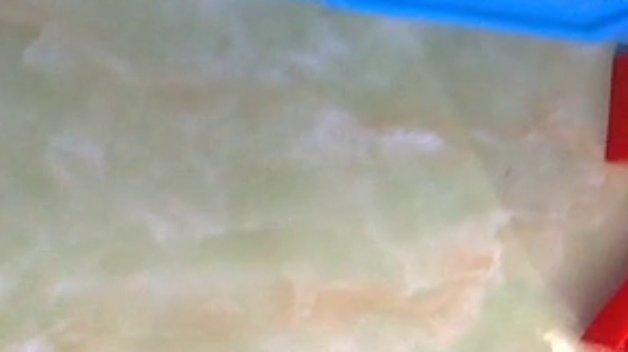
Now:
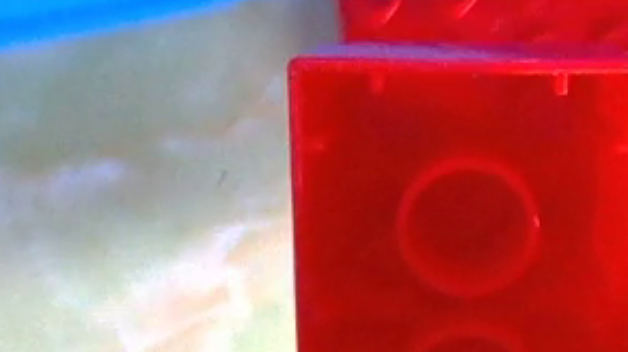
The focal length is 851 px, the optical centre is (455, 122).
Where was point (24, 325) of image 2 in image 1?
[337, 243]
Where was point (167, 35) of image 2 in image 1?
[495, 54]
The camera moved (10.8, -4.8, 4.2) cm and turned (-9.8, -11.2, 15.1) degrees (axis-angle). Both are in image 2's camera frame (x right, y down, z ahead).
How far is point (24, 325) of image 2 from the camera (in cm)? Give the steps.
Match in image 1: (337, 243)
Lens distortion: small
Corrected for the turn = (337, 243) rotated by (9.8, 11.2, -15.1) degrees = (519, 102)
Shift in x = 519 - 24 = 495 px
Pixels from centre = 519 - 455 = 64 px
Depth = (focal length × move right - pixels from centre × move ahead) / shift = (851 × 10.8 - 64 × 4.2) / 495 = (9190.8 - 268.8) / 495 = 8922 / 495 = 18.0 cm
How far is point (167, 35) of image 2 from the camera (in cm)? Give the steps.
Match in image 1: (495, 54)
Lens distortion: small
Corrected for the turn = (495, 54) rotated by (9.8, 11.2, -15.1) degrees = (627, -130)
Shift in x = 627 - 167 = 460 px
Pixels from centre = 627 - 455 = 172 px
Depth = (focal length × move right - pixels from centre × move ahead) / shift = (851 × 10.8 - 172 × 4.2) / 460 = (9190.8 - 722.4) / 460 = 8468.4 / 460 = 18.4 cm
